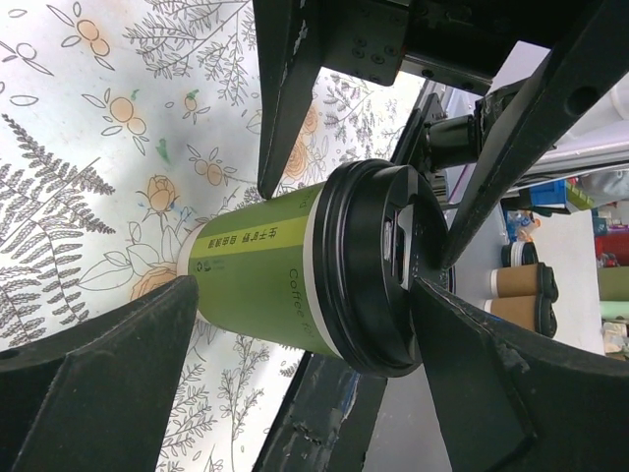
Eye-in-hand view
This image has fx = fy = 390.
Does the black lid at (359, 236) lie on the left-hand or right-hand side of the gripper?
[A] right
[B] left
[A]
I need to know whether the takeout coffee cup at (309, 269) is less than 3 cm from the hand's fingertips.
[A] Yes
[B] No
[A]
